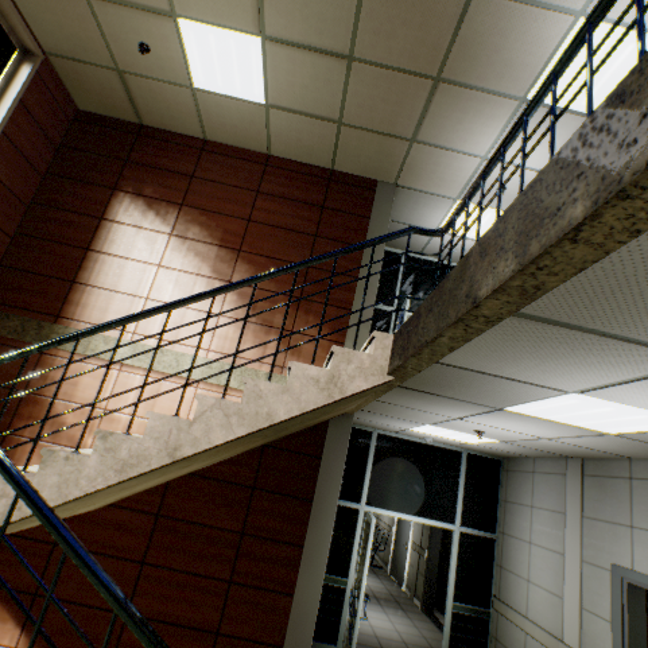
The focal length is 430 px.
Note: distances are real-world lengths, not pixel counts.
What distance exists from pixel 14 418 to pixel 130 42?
15.6ft

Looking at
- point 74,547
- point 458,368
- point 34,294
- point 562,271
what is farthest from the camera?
point 34,294

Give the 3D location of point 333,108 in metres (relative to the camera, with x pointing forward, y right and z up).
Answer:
(5.48, 0.12, 2.79)

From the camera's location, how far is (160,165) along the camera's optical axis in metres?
6.42

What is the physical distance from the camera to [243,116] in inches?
234

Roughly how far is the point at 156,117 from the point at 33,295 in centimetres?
309

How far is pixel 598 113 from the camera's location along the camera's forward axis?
3.43 ft

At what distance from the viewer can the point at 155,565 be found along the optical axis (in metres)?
4.95

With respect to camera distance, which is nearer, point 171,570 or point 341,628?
point 171,570

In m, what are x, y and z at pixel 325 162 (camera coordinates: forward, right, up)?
(6.51, 0.02, 2.48)

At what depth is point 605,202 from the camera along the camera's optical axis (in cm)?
95

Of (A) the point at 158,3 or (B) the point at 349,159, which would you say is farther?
(B) the point at 349,159

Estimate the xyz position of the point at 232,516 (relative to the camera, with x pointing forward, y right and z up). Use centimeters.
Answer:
(515, -108, -226)

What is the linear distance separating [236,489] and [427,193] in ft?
16.6

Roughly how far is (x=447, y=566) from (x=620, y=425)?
8.15 meters

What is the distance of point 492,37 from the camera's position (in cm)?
418

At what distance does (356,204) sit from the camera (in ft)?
21.4

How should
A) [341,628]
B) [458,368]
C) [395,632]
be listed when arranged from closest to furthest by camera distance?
[458,368] < [341,628] < [395,632]

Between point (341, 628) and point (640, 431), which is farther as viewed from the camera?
point (341, 628)

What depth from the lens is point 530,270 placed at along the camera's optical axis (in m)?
1.29

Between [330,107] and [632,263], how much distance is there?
500cm

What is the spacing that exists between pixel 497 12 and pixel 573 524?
5.82 meters

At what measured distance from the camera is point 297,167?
21.7 ft
